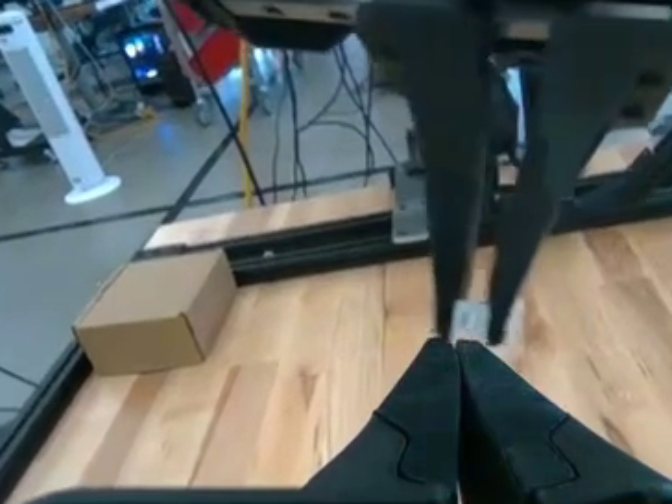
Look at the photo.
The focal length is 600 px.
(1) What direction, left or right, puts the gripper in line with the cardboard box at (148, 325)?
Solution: Easy: left.
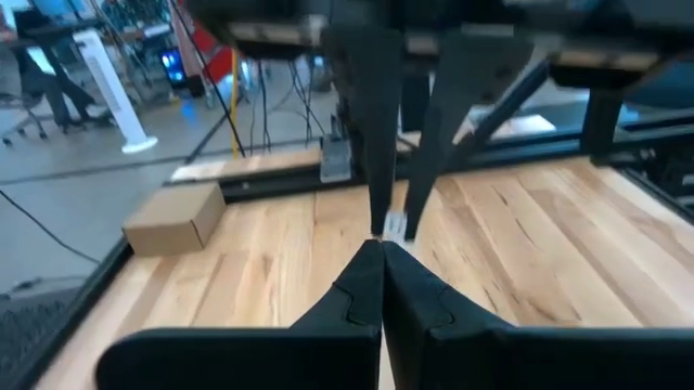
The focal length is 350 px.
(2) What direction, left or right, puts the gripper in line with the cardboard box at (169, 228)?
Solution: Easy: left.
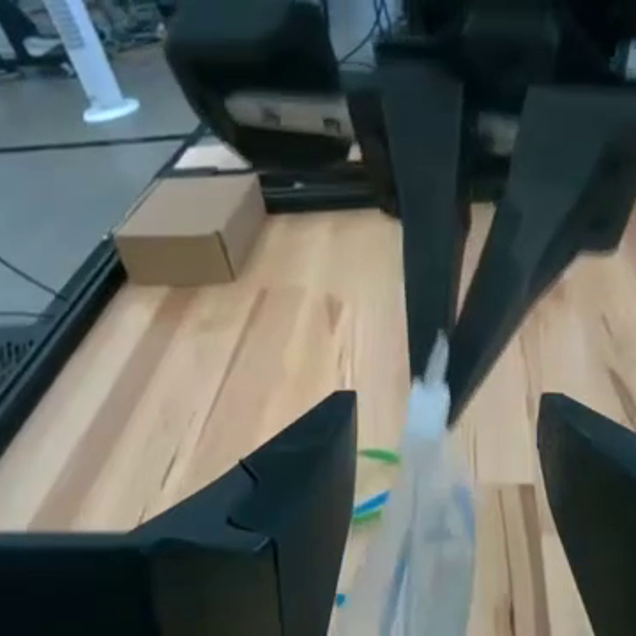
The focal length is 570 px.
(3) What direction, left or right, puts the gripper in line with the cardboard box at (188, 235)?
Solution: Easy: left.
